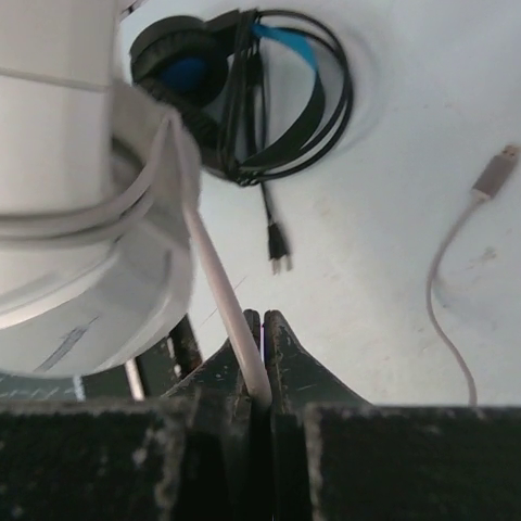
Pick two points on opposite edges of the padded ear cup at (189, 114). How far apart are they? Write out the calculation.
Physical span ≈ 8.0 cm
Edge pixels: (153, 78), (216, 142)
Span in the image = √((216 − 153)² + (142 − 78)²) = 90 px
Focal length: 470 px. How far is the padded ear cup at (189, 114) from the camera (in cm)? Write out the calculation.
Distance = focal length × physical span / span in the image = 470 × 8.0 / 90 = 41.8 cm
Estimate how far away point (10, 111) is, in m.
0.097
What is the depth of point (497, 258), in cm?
36.2
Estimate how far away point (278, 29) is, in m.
0.445
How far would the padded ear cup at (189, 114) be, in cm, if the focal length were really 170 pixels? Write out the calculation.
Distance = focal length × physical span / span in the image = 170 × 8.0 / 90 = 15.1 cm
